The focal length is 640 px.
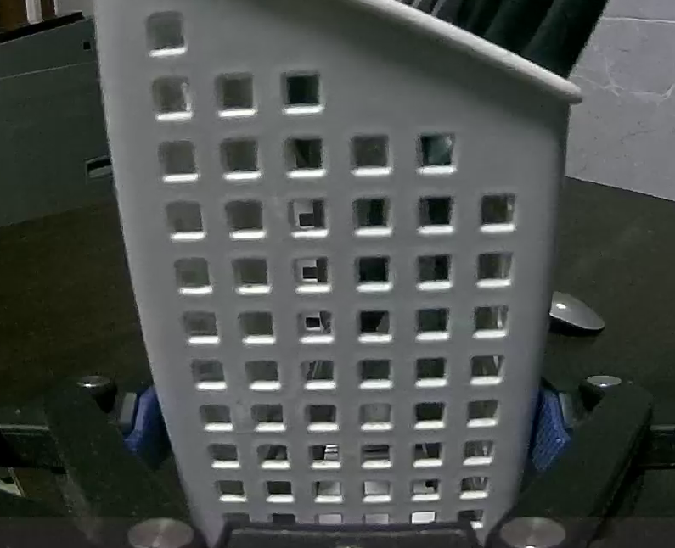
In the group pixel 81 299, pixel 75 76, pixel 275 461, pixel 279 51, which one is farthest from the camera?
pixel 75 76

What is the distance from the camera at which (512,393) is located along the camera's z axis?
9.5 centimetres

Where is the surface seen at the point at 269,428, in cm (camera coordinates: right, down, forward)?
(-1.0, 2.4, 9.6)

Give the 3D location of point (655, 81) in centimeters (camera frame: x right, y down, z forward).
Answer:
(25.2, -14.7, 44.1)

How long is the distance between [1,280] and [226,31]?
365 millimetres

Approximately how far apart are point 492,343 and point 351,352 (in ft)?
0.07

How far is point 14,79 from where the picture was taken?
949 mm

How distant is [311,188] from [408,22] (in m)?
0.03

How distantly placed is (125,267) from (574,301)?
0.878 feet

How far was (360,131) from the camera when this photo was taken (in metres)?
0.08

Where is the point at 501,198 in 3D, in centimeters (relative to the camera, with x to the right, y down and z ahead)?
(2.2, -1.0, 8.4)

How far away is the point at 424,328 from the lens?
0.299 feet

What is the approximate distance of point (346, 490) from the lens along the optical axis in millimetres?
102

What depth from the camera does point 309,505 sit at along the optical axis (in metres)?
0.10

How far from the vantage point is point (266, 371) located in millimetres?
94

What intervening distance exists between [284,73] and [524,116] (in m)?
0.03

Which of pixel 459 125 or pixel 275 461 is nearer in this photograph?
pixel 459 125

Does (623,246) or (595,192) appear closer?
(623,246)

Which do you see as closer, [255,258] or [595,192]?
[255,258]

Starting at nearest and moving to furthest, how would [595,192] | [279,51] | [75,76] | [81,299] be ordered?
1. [279,51]
2. [81,299]
3. [595,192]
4. [75,76]

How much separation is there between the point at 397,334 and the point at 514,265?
0.063 ft

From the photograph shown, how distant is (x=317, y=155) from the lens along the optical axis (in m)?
0.08

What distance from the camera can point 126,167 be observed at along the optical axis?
0.08m
